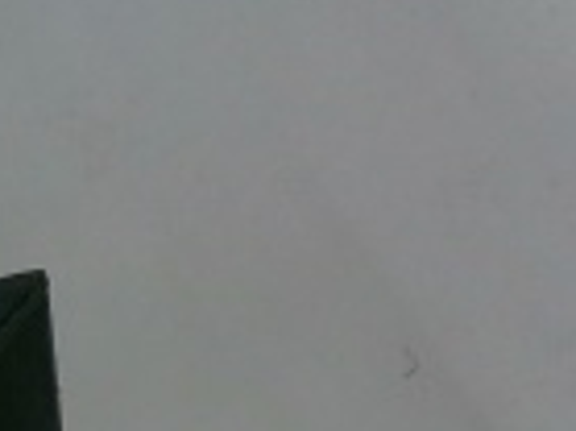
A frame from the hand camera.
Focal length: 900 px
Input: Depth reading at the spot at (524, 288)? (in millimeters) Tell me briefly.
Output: The range from the camera to the spot at (524, 288) is 258 mm.
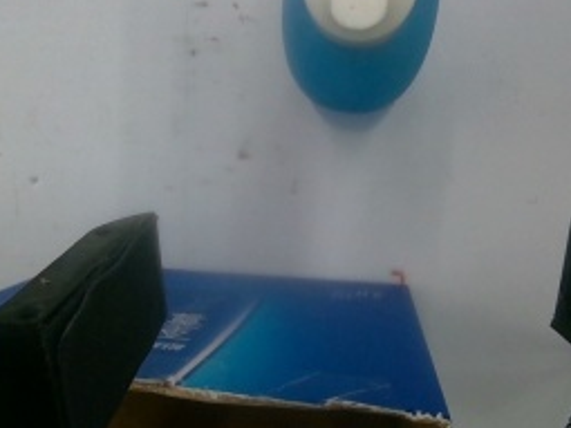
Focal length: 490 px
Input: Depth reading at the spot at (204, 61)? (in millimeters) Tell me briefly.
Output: The range from the camera to the spot at (204, 61) is 330 mm.
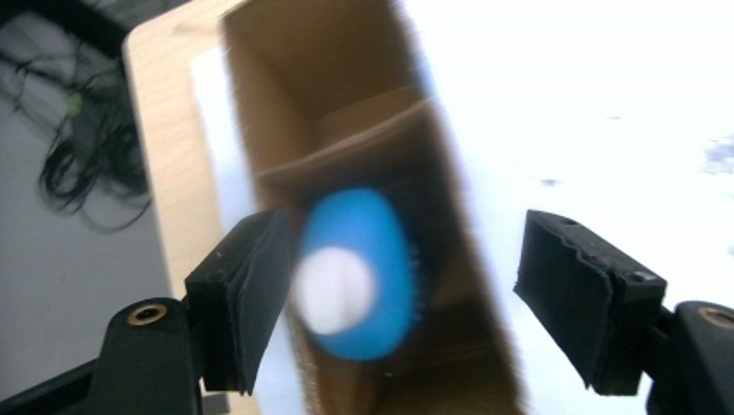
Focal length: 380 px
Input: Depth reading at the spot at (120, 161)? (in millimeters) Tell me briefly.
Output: The range from the camera to the spot at (120, 161) is 1231 mm.
